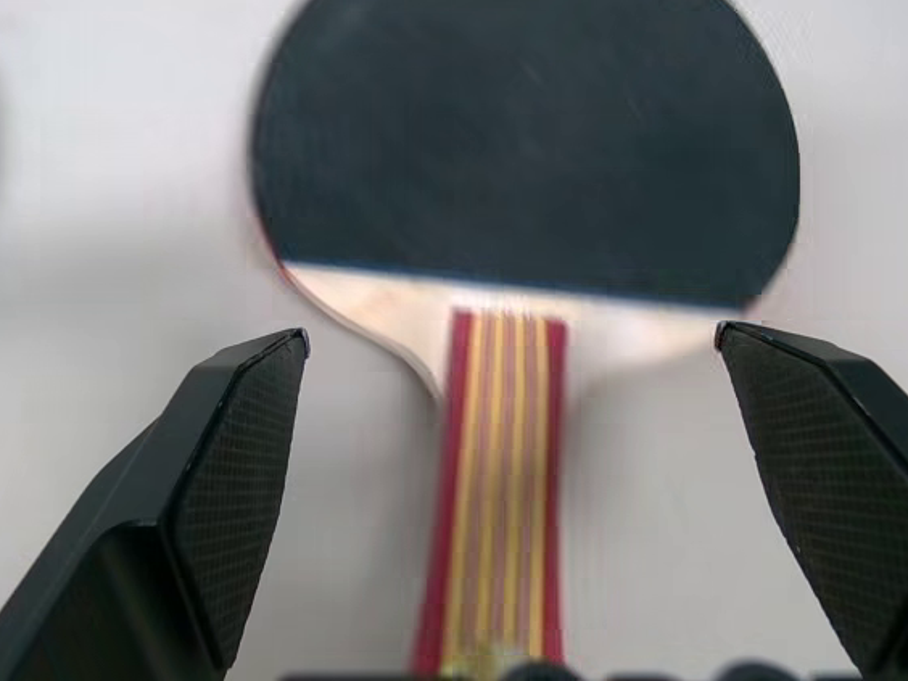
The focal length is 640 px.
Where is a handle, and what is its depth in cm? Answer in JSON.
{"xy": [490, 612], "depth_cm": 11.9}
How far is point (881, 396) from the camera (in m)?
0.073
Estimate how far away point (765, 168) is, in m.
0.168
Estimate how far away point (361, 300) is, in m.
0.152
